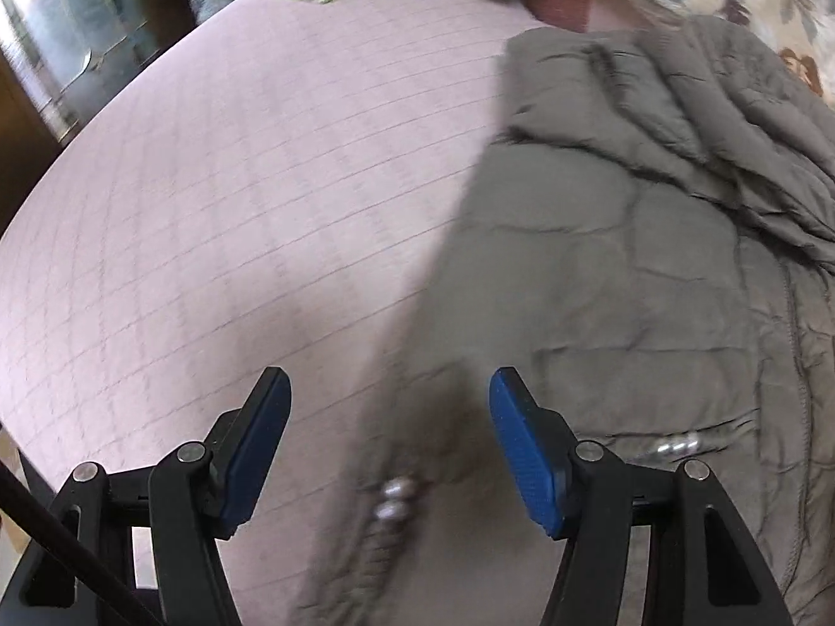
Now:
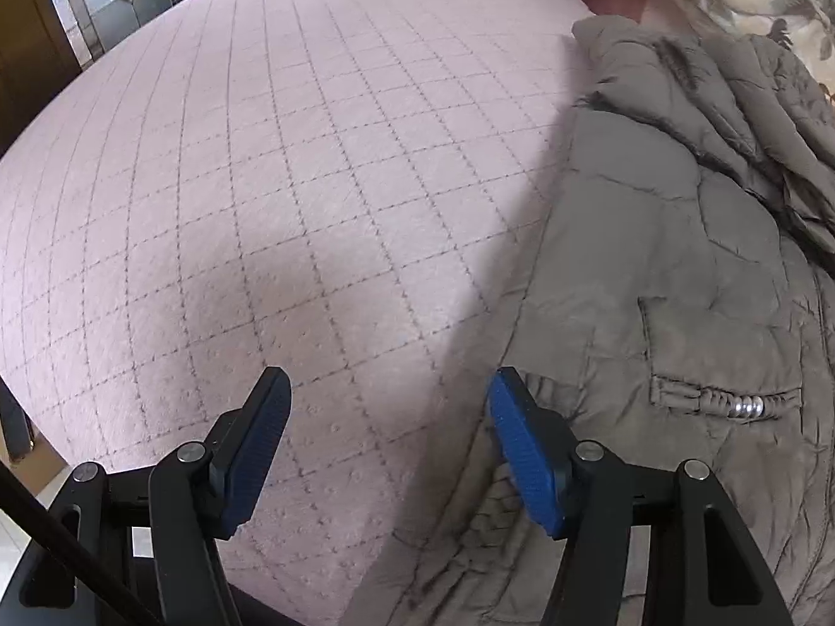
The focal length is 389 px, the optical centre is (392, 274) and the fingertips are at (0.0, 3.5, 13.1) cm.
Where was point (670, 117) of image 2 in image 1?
[593, 136]
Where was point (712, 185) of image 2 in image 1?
[648, 201]
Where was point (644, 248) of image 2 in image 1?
[543, 298]
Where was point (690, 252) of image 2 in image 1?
[609, 288]
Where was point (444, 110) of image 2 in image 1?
[365, 171]
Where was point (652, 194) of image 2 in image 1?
[562, 233]
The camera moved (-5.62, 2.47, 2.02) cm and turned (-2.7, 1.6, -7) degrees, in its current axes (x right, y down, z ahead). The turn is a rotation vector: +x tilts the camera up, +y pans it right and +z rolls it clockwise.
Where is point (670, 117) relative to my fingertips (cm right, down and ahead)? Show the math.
Match in image 1: (593, 136)
Lens distortion: too large to triangulate
Depth by eye ≈ 21.4 cm
Right of the camera ≈ 20.4 cm
Down from the camera ≈ -11.5 cm
From the fingertips = (right, down, depth) - fingertips = (20.4, -11.5, 21.4) - (0.0, 3.5, 13.1) = (20.4, -15.0, 8.3) cm
If I closed now, would that point be between the fingertips? no
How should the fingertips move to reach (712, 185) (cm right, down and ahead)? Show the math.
Match in image 1: (648, 201)
Lens distortion: too large to triangulate
Depth by eye ≈ 19.9 cm
Right of the camera ≈ 22.6 cm
Down from the camera ≈ -6.2 cm
From the fingertips = (right, down, depth) - fingertips = (22.6, -6.2, 19.9) - (0.0, 3.5, 13.1) = (22.6, -9.7, 6.8) cm
If I closed now, would that point be between the fingertips? no
